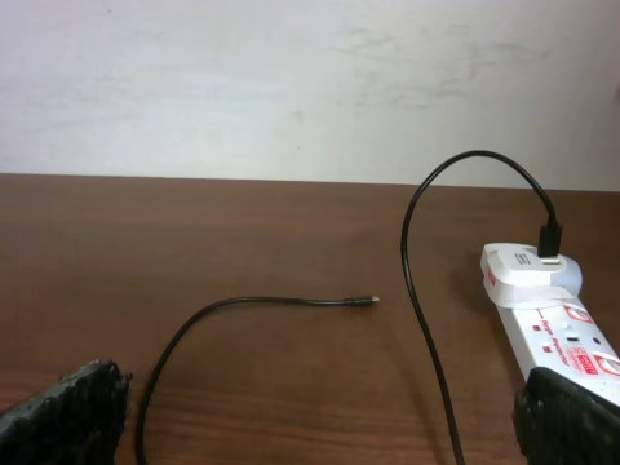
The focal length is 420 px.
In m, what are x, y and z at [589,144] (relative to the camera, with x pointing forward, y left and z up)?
(0.559, -0.386, 0.122)

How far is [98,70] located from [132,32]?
0.075 meters

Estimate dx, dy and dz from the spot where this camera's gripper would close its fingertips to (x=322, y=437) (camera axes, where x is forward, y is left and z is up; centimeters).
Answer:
(17.2, -0.5, -9.6)

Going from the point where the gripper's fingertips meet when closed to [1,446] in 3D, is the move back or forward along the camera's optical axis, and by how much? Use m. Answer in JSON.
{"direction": "back", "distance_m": 0.032}

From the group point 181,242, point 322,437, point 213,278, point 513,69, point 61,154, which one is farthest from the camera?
point 61,154

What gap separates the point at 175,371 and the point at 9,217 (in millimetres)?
379

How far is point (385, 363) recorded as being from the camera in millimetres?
318

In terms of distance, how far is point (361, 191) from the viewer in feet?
1.951

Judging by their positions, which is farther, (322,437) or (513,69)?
(513,69)

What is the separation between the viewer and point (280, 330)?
354 millimetres

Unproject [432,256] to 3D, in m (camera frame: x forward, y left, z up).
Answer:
(0.448, -0.132, -0.026)

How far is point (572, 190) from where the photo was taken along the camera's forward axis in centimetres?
59.3

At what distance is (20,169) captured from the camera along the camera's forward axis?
0.669 meters

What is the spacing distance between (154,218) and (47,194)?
194 millimetres

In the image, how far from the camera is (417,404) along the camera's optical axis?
11.23 inches

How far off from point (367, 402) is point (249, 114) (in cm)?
43.2

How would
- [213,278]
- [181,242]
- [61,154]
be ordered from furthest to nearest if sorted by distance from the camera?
[61,154]
[181,242]
[213,278]

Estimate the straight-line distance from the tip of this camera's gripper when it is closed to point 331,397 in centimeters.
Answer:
21.4

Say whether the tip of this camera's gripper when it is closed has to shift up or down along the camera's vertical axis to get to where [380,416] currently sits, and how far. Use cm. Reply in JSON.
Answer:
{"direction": "down", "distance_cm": 8.8}

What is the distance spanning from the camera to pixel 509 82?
0.533 m

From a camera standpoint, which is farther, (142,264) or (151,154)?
(151,154)

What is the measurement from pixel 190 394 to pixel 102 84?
1.572 ft

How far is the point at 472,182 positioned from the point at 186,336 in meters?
0.453

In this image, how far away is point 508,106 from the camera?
0.548 m

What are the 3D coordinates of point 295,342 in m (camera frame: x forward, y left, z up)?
(0.340, 0.012, -0.089)

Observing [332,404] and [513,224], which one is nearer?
[332,404]

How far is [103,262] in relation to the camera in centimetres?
44.8
